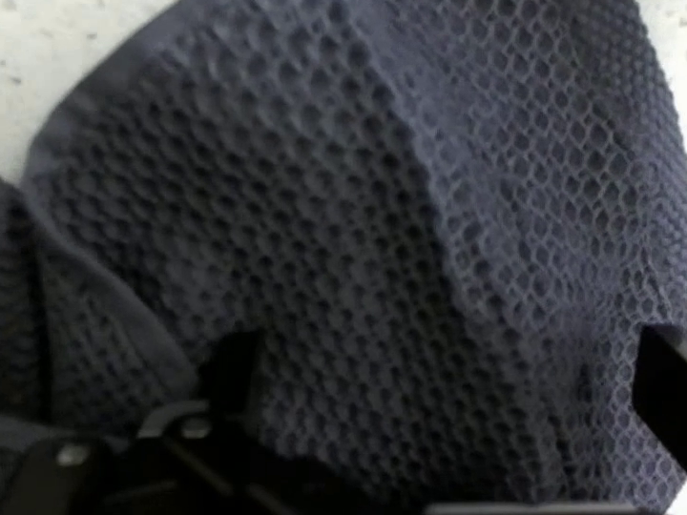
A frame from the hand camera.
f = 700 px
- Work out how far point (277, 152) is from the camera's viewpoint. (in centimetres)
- about 12.7 cm
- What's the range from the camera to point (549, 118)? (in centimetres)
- about 15.5 cm
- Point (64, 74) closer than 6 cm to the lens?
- no
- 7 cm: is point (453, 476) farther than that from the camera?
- yes
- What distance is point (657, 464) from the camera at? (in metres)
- about 0.180 m
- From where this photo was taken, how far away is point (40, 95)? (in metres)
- about 0.148 m
